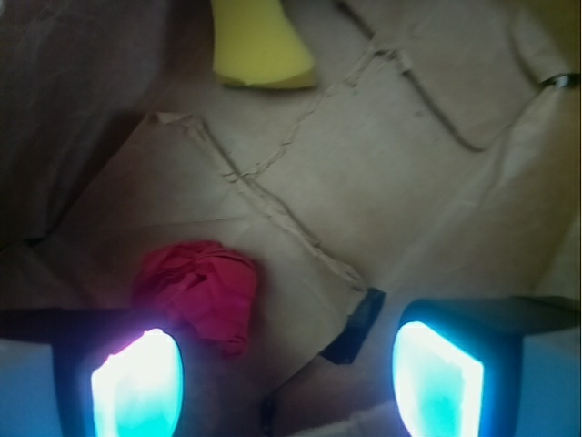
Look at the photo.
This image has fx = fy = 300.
Point to a brown paper bag, then give the depth in inches. (x=436, y=208), 7.1 in
how much behind the yellow sponge seen at (x=259, y=45) is point (x=313, y=405)
Measure in inches. Number only. 2.1
Distance from camera to point (x=207, y=157): does it exceed 10 in? nope
Give me the depth of the red paper. Measure in inches. Number only. 5.4
Point (x=568, y=92) to point (x=91, y=294), how far (inches)? Number only. 11.8
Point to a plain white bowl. can't see any plain white bowl
